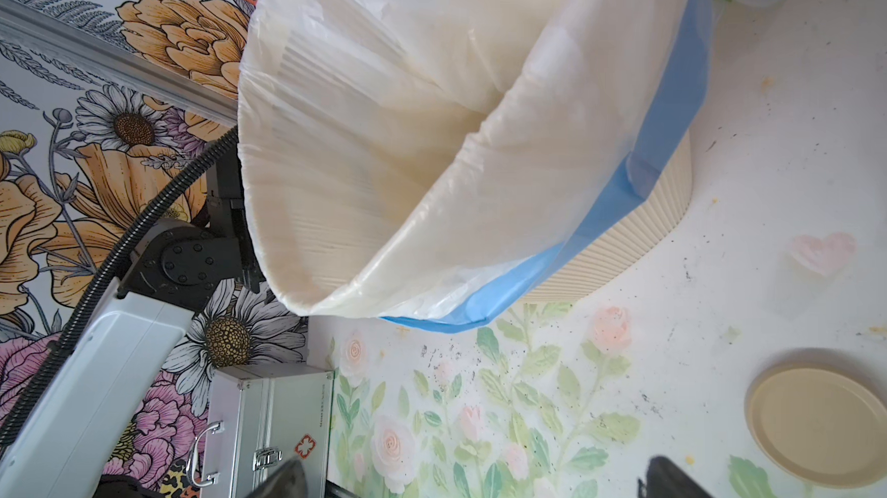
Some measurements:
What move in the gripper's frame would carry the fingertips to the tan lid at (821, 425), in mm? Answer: 259 mm to the right, 119 mm down, 123 mm forward.
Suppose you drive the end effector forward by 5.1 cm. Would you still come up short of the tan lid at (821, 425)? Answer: Yes.
